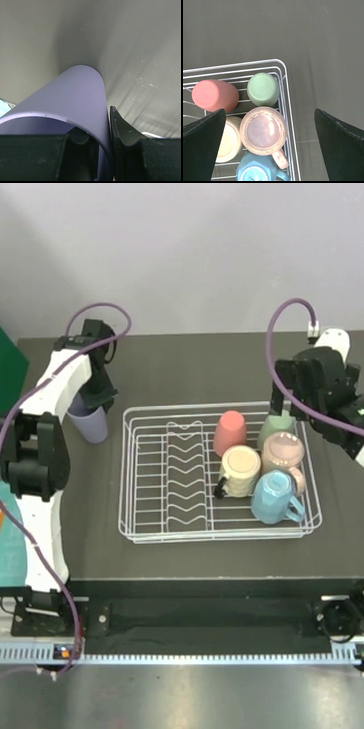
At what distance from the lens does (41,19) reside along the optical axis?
0.569 feet

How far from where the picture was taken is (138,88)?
20.0 centimetres

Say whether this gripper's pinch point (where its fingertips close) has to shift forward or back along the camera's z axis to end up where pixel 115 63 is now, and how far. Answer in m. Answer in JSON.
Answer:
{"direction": "forward", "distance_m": 0.039}

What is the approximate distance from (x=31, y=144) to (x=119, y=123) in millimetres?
71

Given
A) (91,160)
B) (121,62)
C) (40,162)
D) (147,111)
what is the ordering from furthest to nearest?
(147,111) → (121,62) → (91,160) → (40,162)

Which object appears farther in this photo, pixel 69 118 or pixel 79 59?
pixel 79 59

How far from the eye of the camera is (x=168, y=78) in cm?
18.8

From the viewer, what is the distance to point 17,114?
8.7 cm

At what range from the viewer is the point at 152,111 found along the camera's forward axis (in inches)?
8.48

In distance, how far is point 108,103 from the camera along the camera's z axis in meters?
0.218

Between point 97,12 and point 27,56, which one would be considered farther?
point 27,56

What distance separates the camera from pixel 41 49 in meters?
0.191

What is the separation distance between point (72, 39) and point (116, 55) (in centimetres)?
5.6

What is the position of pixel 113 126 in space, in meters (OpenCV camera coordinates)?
(0.015, 0.023, 0.093)

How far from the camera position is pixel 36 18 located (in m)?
0.174

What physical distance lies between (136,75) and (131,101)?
4.2 cm

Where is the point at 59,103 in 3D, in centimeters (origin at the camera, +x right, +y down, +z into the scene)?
(-2.0, 0.8, 9.8)

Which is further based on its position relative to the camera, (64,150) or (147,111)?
(147,111)

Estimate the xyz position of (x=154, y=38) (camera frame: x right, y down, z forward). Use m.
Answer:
(0.075, -0.061, 0.167)

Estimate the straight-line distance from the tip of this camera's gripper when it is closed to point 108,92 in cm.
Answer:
6.4

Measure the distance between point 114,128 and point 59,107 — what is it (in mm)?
36

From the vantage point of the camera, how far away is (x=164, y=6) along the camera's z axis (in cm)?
15.0

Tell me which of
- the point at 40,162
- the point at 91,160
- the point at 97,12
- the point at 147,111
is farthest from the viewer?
the point at 147,111

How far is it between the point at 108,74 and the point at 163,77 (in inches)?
2.94

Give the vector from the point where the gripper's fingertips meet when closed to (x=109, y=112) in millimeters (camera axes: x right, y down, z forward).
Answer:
(14, 14, 74)

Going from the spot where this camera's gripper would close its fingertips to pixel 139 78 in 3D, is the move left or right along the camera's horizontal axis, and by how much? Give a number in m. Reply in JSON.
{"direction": "right", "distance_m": 0.050}
